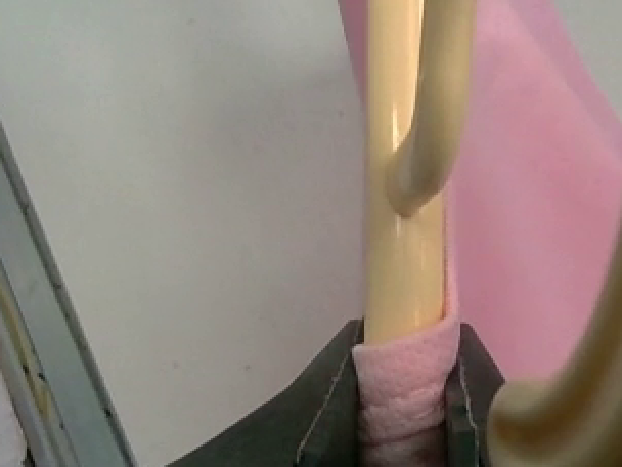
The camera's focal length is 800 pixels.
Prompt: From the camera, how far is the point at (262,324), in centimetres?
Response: 45.0cm

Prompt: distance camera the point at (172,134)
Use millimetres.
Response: 516mm

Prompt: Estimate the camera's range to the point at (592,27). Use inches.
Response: 21.5in

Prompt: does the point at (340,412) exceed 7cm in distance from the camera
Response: yes

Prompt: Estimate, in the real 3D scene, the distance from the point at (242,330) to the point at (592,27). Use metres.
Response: 0.323m

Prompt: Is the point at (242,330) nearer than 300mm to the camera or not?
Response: no

